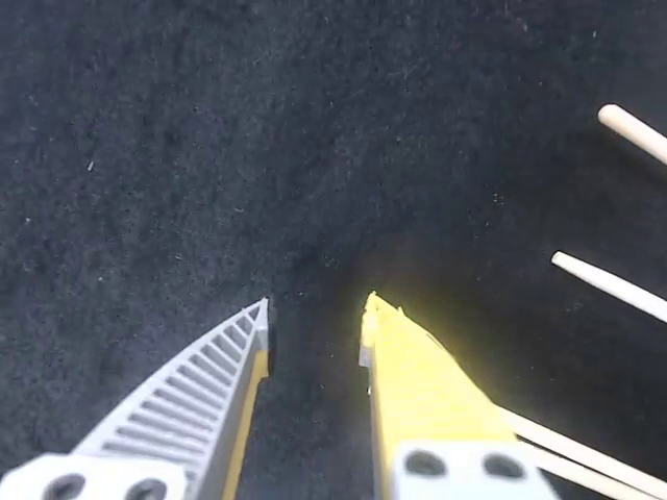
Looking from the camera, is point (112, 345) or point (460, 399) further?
point (112, 345)

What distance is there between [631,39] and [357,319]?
0.415ft

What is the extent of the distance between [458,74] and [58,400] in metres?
0.169

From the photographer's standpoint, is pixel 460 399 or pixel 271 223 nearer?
pixel 460 399

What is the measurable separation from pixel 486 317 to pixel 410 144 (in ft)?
0.204

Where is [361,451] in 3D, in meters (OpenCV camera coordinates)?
(0.013, 0.069, 0.159)

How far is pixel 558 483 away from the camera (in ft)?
0.523

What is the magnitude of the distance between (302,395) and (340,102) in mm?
97

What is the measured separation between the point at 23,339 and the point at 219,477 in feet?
0.362

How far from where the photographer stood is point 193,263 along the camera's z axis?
156 mm

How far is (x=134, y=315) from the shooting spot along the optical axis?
0.514 ft

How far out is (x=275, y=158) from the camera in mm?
154

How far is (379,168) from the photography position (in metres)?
0.154

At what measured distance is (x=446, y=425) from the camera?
84mm

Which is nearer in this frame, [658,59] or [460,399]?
[460,399]

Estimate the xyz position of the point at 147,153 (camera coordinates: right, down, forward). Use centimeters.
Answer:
(-5.6, -2.9, 15.4)

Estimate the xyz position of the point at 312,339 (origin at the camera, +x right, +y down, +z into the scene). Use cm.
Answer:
(-0.3, 3.2, 15.7)

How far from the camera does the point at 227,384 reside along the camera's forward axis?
9.6cm

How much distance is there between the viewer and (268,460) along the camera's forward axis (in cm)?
15.9

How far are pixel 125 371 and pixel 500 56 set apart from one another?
160 mm

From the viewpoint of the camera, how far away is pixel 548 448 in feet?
0.520
